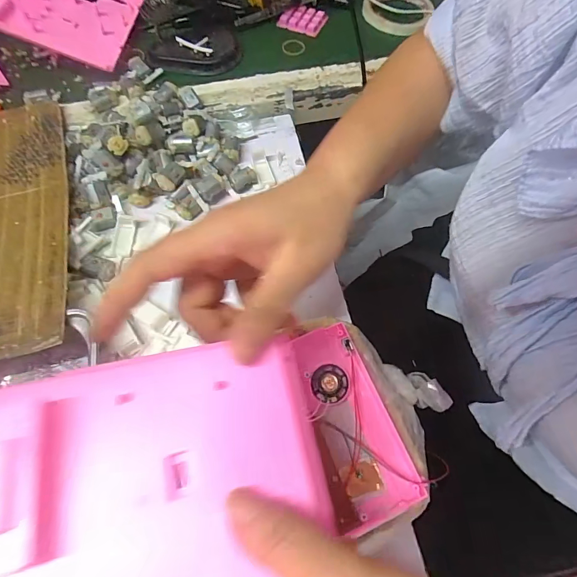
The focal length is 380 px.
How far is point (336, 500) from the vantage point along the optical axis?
0.888ft

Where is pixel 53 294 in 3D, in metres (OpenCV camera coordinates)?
(-0.190, 0.004, 0.325)

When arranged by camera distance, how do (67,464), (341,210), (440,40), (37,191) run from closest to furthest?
(67,464) < (341,210) < (440,40) < (37,191)

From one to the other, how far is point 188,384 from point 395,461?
0.550ft

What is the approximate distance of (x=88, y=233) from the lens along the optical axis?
0.378m

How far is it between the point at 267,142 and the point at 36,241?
0.250 metres

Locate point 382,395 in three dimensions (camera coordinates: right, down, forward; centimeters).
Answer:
(7.1, 7.9, 29.0)

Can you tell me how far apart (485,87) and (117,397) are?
30.0 centimetres

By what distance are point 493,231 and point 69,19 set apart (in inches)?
21.65

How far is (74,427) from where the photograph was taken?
18.3cm

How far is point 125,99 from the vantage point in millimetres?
443

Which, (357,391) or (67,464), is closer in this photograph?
(67,464)

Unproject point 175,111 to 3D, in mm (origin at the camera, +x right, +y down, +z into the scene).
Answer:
(-123, -195, 418)

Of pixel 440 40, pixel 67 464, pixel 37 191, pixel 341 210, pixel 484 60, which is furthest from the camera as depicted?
pixel 37 191

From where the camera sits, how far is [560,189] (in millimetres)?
194

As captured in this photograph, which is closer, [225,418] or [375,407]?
[225,418]

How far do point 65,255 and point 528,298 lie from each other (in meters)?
0.359

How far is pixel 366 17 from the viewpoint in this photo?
516 millimetres

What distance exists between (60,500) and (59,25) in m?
0.529

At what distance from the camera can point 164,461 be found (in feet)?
0.600

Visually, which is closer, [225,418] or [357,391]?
[225,418]

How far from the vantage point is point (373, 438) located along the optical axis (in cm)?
28.7

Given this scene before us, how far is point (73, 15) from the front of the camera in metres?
0.474
